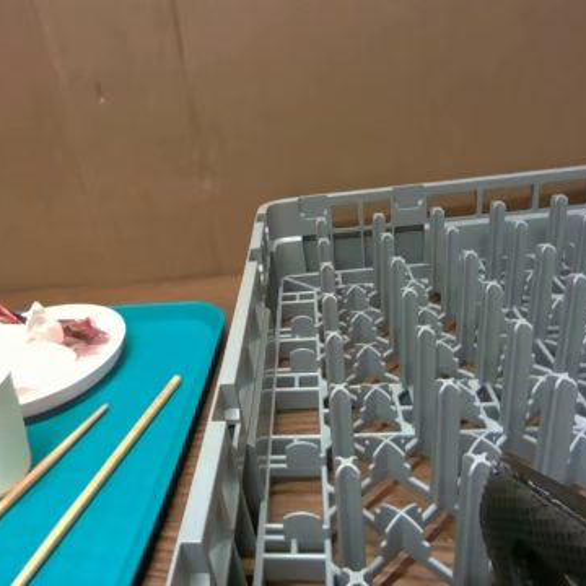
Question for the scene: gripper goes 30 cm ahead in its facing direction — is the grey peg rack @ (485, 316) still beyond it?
no
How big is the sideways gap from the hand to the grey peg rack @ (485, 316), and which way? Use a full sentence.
To line the gripper up with the grey peg rack @ (485, 316), it needs to move 17.2 cm to the right.
